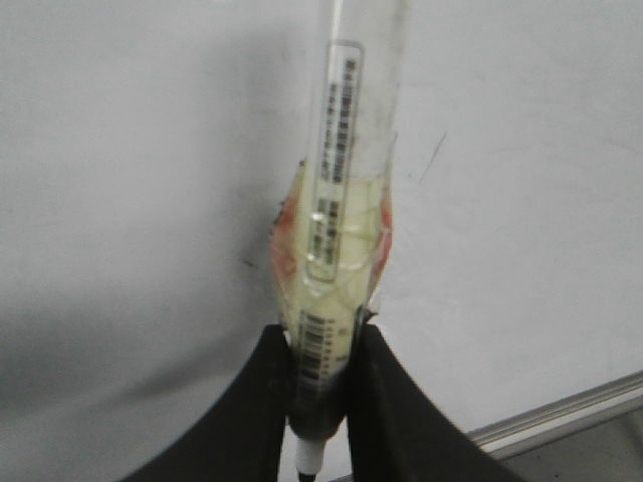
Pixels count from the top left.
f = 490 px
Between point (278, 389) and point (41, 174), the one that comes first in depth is point (278, 389).
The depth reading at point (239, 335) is fifteen centimetres.
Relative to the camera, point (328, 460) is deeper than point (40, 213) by seven centimetres.
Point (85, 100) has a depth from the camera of eleven centimetres.
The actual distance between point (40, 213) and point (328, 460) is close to thirteen centimetres.
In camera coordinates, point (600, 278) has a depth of nineteen centimetres.
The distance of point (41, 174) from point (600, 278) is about nineteen centimetres.
